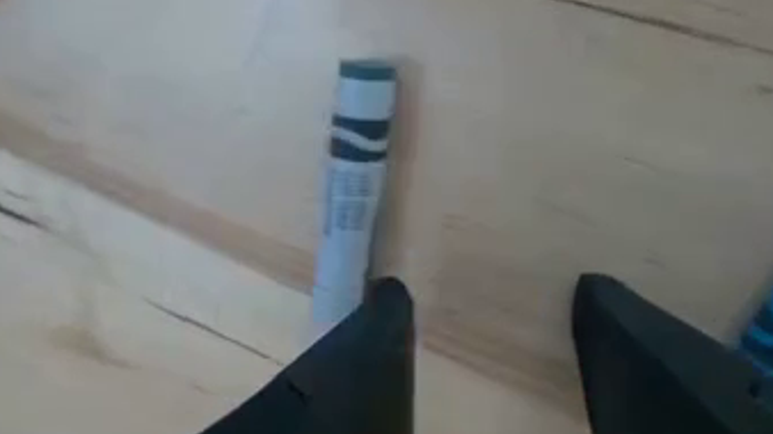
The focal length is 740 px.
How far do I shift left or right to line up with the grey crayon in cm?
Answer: Left 2.3 cm
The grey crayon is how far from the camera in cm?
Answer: Around 11.3 cm
